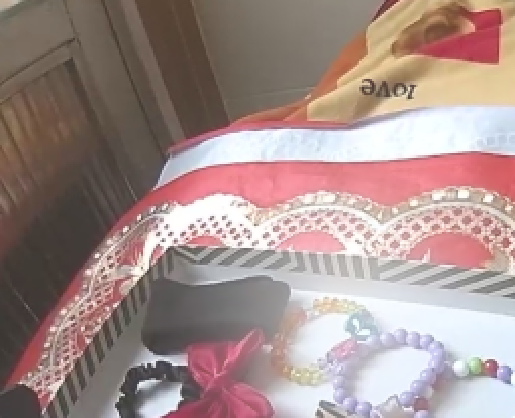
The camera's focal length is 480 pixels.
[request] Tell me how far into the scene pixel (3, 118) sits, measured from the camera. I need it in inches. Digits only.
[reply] 21.2
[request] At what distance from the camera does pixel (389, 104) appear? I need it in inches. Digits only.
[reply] 17.2
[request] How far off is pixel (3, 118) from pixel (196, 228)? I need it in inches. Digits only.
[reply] 12.3
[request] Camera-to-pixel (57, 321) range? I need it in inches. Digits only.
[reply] 17.4
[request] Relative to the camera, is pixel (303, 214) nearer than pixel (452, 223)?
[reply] Nope
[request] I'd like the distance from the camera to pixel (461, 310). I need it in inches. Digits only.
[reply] 11.4
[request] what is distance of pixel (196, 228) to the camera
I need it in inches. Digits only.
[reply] 17.6
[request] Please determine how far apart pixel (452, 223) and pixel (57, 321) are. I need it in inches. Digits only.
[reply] 14.5
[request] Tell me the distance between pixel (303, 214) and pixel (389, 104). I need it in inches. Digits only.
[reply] 5.5
